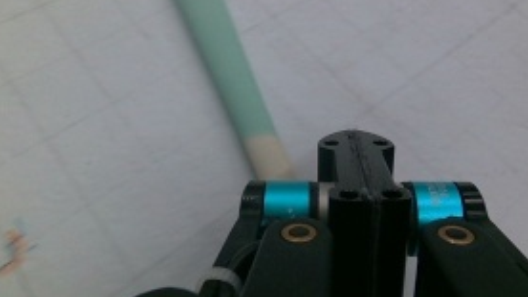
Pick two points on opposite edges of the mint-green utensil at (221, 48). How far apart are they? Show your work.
Actual size ≈ 1.4 cm
Opposite edges: (201, 57), (240, 40)
Size in pixels = √((240 − 201)² + (57 − 40)²) = 43 px
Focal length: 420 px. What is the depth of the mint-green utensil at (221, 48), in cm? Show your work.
Depth = focal length × actual size ÷ size in pixels = 420 × 1.4 ÷ 43 = 13.7 cm
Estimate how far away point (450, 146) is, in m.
0.126
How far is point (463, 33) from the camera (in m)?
0.150
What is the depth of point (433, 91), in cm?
13.6
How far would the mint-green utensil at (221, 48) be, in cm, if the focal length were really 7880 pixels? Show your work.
Depth = focal length × actual size ÷ size in pixels = 7880 × 1.4 ÷ 43 = 256.6 cm
